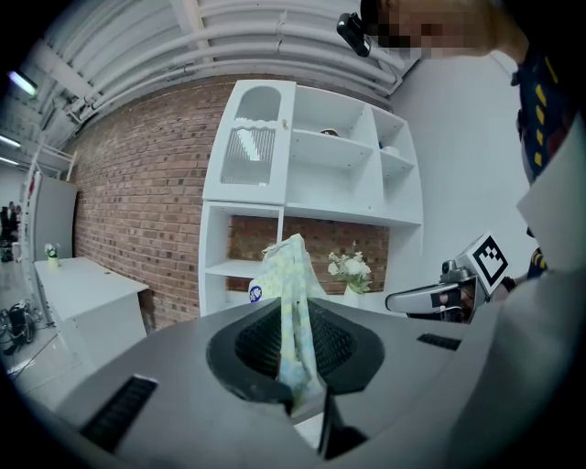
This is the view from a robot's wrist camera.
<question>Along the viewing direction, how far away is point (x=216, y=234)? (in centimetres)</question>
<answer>53.6 cm</answer>
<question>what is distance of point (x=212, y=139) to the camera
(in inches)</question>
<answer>29.5 in</answer>
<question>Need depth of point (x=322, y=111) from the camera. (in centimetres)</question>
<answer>65.0 cm</answer>
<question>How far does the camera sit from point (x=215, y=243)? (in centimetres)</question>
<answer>53.2 cm</answer>
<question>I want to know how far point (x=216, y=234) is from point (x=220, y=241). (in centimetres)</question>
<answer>5.2 cm</answer>
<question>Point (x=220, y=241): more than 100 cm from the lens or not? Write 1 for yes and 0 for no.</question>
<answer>0</answer>
